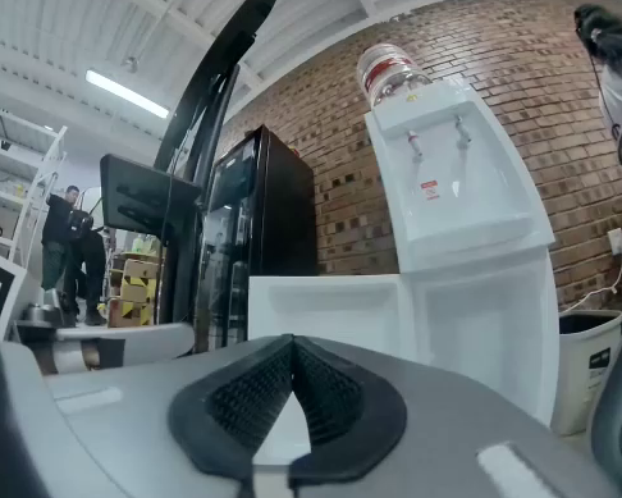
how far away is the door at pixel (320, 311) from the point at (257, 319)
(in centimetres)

10.8cm

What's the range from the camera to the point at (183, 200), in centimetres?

42.6cm

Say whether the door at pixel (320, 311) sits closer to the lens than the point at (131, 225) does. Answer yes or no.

yes

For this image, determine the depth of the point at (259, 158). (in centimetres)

63.8cm

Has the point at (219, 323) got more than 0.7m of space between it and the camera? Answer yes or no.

no

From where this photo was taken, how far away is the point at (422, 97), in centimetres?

36.3cm

